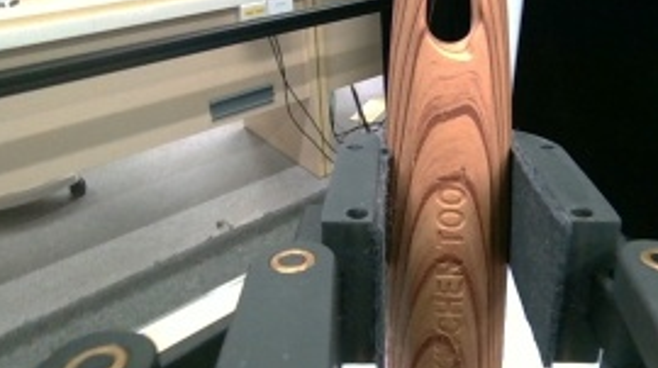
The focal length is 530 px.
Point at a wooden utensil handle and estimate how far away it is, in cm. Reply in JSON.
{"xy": [449, 91], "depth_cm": 9.5}
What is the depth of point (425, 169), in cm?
9.6
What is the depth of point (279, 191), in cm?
186.7
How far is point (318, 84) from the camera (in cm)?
179.7
